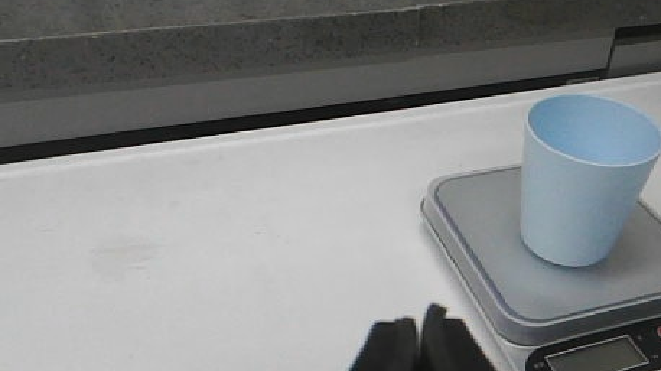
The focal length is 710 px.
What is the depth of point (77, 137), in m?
0.545
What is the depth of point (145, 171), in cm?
53.4
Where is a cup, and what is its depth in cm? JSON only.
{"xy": [593, 147], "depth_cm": 43.0}
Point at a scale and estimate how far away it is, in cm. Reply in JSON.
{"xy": [622, 344], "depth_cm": 39.7}
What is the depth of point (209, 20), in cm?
52.3
